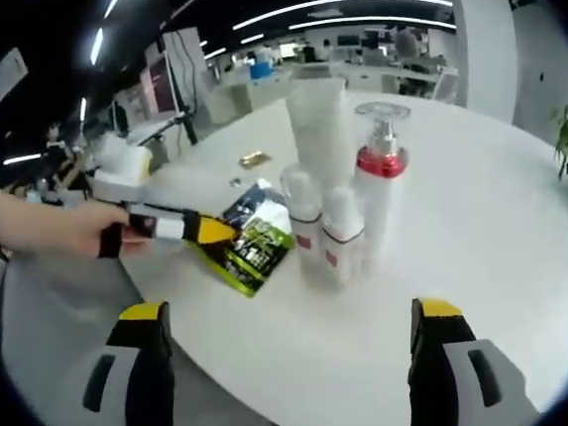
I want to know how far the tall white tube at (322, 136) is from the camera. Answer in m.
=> Around 0.173 m.
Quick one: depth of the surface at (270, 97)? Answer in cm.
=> Around 258.4 cm.
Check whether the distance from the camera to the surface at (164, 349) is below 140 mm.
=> Yep.
